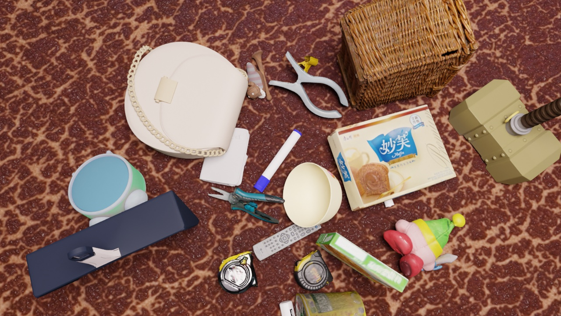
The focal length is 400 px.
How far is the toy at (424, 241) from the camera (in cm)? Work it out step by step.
Edges: (383, 237), (465, 221)
Physical size across the view ≈ 15.5 cm
Size in the image = √((465 − 383)² + (237 − 221)²) = 84 px
Distance = focal length × physical size ÷ size in the image = 400 × 15.5 ÷ 84 = 73.8 cm
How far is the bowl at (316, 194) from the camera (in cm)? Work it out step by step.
Edges: (310, 162), (310, 227)
Physical size across the view ≈ 12.2 cm
Size in the image = 227 − 162 = 65 px
Distance = focal length × physical size ÷ size in the image = 400 × 12.2 ÷ 65 = 75.1 cm
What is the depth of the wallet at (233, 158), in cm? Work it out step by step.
Edges: (236, 128), (222, 184)
Physical size across the view ≈ 11.6 cm
Size in the image = √((236 − 222)² + (184 − 128)²) = 58 px
Distance = focal length × physical size ÷ size in the image = 400 × 11.6 ÷ 58 = 80.0 cm
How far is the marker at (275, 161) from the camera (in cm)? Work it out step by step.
Edges: (298, 130), (257, 190)
Physical size across the view ≈ 14.4 cm
Size in the image = √((298 − 257)² + (190 − 130)²) = 73 px
Distance = focal length × physical size ÷ size in the image = 400 × 14.4 ÷ 73 = 78.9 cm
